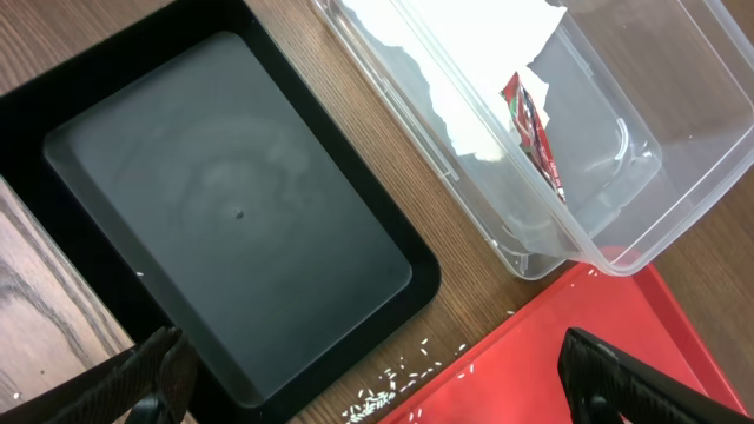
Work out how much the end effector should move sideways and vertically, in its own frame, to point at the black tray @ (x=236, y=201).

Left: 10.8 cm, then down: 4.9 cm.

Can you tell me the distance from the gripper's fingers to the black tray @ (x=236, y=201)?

Roughly 22.7 cm.

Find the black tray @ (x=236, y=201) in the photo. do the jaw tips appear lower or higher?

Lower.

